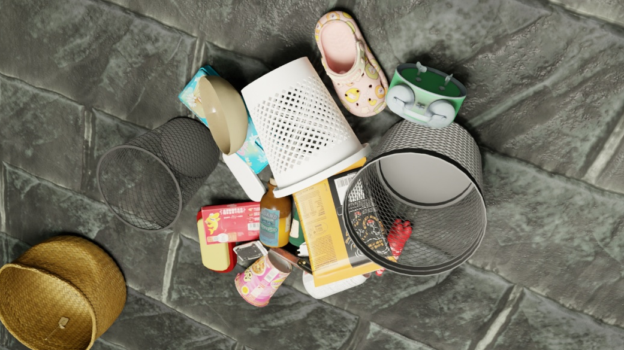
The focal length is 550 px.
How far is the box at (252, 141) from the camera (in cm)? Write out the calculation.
Endpoints: (187, 83), (268, 163)
Actual size ≈ 23.1 cm
Apparent size = √((268 - 187)² + (163 - 83)²) = 114 px
Depth = focal length · actual size / apparent size = 550 · 23.1 / 114 = 111.4 cm
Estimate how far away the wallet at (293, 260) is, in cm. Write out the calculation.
Endpoints: (270, 248), (312, 270)
Actual size ≈ 10.1 cm
Apparent size = √((312 - 270)² + (270 - 248)²) = 47 px
Depth = focal length · actual size / apparent size = 550 · 10.1 / 47 = 118.2 cm
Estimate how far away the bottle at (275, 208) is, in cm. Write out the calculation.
Endpoints: (273, 177), (271, 247)
Actual size ≈ 14.9 cm
Apparent size = √((273 - 271)² + (247 - 177)²) = 70 px
Depth = focal length · actual size / apparent size = 550 · 14.9 / 70 = 117.1 cm
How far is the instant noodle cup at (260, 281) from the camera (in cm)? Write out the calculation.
Endpoints: (279, 255), (243, 299)
Actual size ≈ 13.0 cm
Apparent size = √((279 - 243)² + (299 - 255)²) = 57 px
Depth = focal length · actual size / apparent size = 550 · 13.0 / 57 = 125.4 cm
